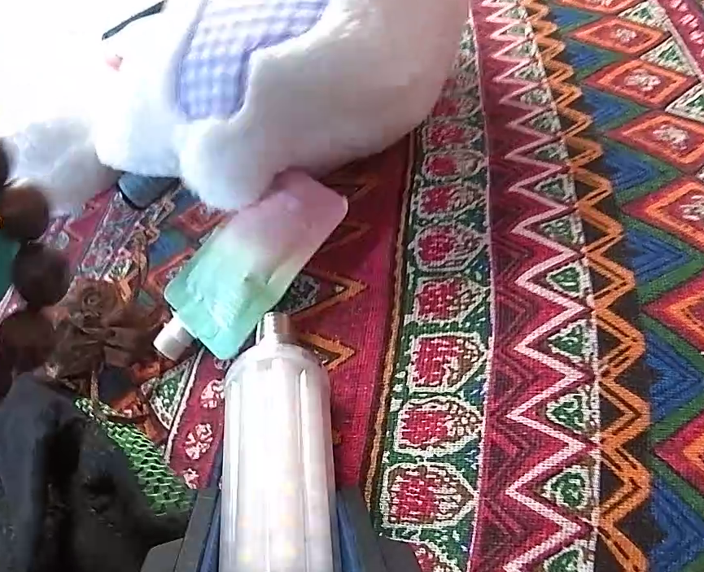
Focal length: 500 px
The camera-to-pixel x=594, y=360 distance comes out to 5 inches.
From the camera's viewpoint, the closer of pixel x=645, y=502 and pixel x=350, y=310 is pixel x=645, y=502.
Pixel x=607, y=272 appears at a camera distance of 6 inches.
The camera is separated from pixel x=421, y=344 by 6 inches.
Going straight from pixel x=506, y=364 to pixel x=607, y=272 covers 2 inches.
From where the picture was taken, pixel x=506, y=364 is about 6 inches away.
